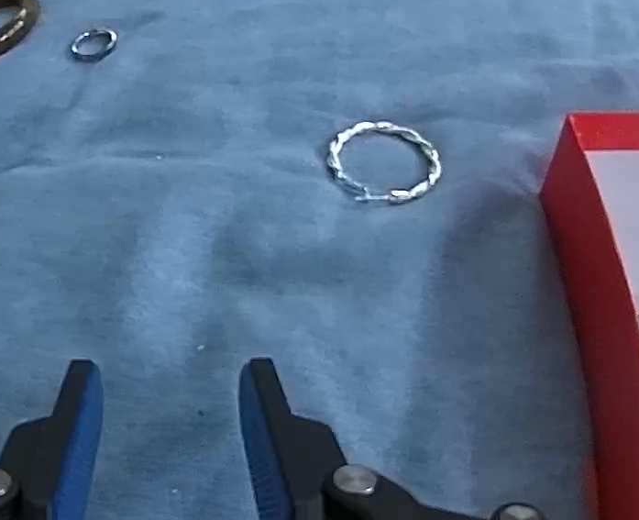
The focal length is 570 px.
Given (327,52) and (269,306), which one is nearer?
(269,306)

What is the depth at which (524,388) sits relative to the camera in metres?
0.145

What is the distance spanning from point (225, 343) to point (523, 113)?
145 mm

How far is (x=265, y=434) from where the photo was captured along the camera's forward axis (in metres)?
0.100

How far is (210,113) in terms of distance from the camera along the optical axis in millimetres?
201

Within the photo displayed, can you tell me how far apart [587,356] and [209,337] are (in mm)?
109

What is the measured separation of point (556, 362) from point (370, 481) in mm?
87

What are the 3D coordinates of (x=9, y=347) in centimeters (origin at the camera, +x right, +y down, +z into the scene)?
(-9.0, 2.7, 14.6)

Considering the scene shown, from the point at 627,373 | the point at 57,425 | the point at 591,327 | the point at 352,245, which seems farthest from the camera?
the point at 352,245

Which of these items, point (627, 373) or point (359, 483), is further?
point (627, 373)

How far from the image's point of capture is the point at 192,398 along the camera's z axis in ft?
0.461

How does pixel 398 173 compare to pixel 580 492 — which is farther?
pixel 398 173

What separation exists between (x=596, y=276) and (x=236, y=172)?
0.388 feet

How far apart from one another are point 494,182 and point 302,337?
8.7 centimetres

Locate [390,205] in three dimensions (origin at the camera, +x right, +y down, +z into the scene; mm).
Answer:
(23, -17, 179)

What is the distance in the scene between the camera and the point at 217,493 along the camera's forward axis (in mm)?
127

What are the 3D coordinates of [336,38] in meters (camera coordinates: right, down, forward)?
(0.010, -0.094, 0.231)

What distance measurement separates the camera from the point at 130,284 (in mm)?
159

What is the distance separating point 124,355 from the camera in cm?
14.7

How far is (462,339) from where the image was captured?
0.502 feet

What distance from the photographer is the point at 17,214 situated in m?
0.173

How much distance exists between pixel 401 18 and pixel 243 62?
0.079 m

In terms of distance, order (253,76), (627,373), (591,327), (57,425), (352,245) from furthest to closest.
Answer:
(253,76)
(352,245)
(591,327)
(627,373)
(57,425)
